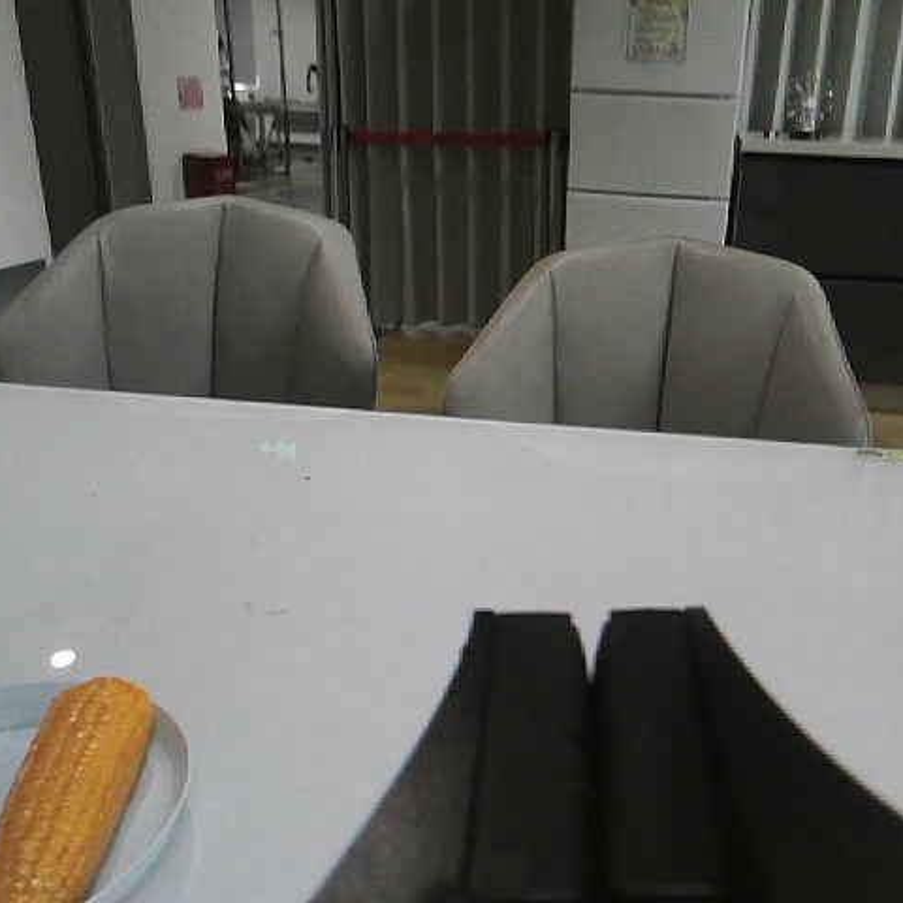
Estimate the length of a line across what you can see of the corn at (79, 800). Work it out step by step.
True size ≈ 4.6 cm
Edges: (17, 774), (119, 817)
Apparent size = √((119 − 17)² + (817 − 774)²) = 111 px
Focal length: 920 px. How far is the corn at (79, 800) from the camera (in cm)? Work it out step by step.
Depth = focal length × true size ÷ apparent size = 920 × 4.6 ÷ 111 = 38.1 cm
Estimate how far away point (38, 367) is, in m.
1.171
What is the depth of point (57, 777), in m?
0.394
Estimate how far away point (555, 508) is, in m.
0.762
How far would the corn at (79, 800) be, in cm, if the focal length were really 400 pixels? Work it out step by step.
Depth = focal length × true size ÷ apparent size = 400 × 4.6 ÷ 111 = 16.6 cm
